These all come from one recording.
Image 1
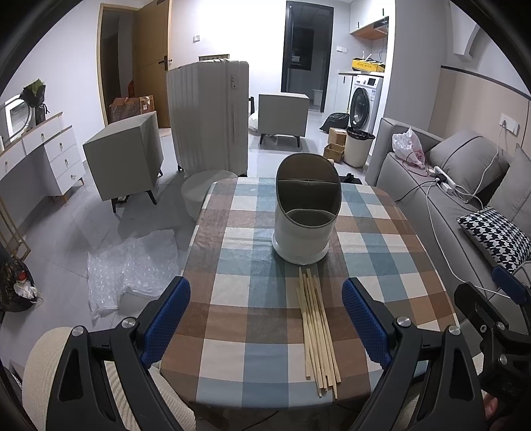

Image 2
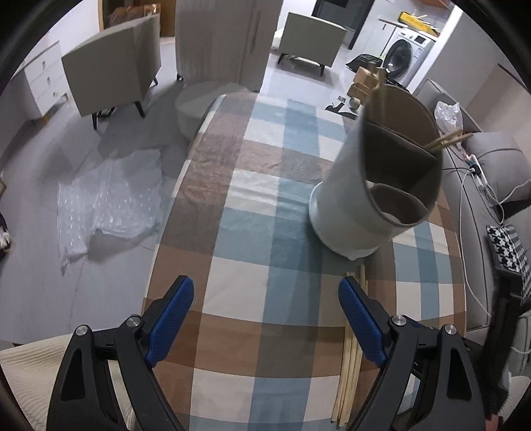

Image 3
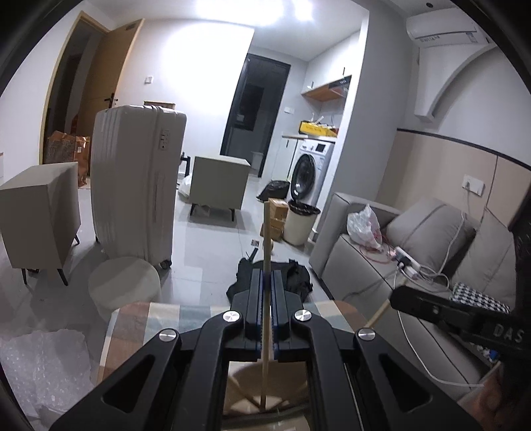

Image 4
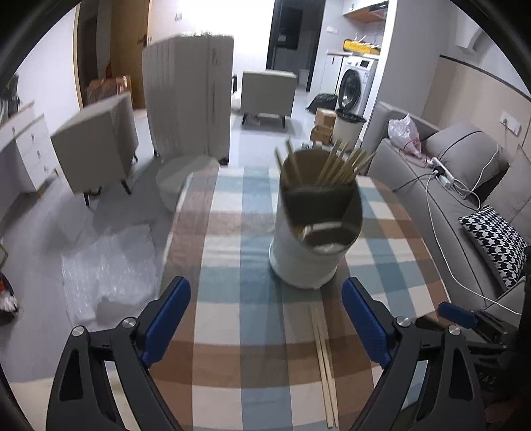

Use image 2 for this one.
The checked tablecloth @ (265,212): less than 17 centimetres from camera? No.
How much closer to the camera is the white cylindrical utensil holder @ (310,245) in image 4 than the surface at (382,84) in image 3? 94.5 centimetres.
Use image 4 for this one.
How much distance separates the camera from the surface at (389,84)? 107.5 centimetres.
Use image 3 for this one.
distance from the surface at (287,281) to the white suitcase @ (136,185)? 78.6 centimetres.
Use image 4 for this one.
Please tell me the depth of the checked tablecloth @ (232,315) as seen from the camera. 26.7 centimetres.
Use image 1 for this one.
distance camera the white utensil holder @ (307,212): 32.6 centimetres.
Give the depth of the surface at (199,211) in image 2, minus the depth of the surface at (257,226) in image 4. -15.1 centimetres.
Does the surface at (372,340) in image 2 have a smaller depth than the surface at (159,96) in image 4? Yes.
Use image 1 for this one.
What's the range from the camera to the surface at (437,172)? 74.5 centimetres.
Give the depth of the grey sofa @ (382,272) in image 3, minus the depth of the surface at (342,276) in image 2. 48.2 centimetres.
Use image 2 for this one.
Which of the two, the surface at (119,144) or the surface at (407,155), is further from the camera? The surface at (119,144).
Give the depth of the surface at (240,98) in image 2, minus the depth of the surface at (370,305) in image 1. 26.5 centimetres.
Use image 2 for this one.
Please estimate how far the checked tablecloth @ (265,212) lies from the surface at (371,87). 167.3 centimetres.
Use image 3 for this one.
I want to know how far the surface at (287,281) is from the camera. 97.3 centimetres.
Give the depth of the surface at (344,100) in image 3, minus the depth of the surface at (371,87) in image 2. 98.4 centimetres.
